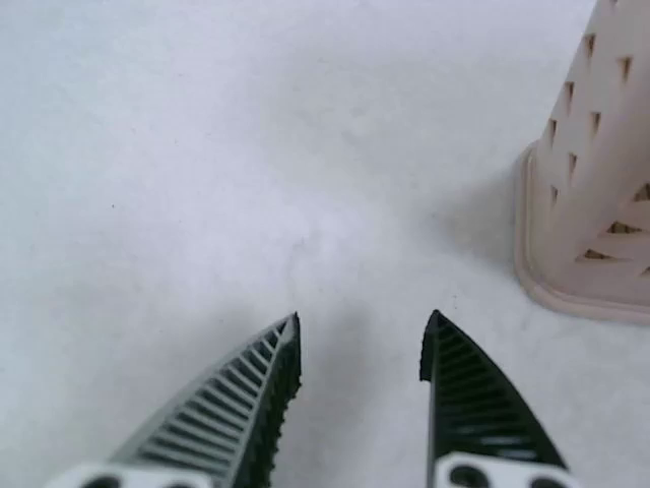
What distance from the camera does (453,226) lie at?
0.528 ft

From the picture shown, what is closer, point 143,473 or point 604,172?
point 143,473

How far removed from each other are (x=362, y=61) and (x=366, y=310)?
0.11 meters

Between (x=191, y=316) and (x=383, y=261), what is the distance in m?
0.07

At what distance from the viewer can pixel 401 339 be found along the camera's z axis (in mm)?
148

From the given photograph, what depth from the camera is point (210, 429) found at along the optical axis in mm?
89

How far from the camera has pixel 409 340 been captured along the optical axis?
0.15 meters

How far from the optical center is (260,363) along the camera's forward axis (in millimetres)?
109

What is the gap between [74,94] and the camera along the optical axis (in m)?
0.22

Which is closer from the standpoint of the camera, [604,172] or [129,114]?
[604,172]

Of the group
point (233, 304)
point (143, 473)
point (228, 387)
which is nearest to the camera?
point (143, 473)

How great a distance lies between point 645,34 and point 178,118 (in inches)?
6.86

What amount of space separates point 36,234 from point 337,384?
0.460ft

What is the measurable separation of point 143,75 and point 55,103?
0.04 meters

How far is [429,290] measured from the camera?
0.502 feet

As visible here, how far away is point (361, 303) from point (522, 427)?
75 mm

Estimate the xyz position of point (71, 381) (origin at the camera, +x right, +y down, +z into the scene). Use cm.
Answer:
(-8.8, 4.7, 16.0)

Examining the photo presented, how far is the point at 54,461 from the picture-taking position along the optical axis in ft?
0.49

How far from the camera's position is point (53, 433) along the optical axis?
0.502 feet

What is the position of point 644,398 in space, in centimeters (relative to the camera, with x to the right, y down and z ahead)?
(9.0, 4.3, 13.0)

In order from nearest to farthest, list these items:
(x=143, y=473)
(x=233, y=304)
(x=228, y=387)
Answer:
(x=143, y=473) < (x=228, y=387) < (x=233, y=304)

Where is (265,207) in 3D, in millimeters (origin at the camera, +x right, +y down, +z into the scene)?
(-24, -15, 177)

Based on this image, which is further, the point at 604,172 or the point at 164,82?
the point at 164,82
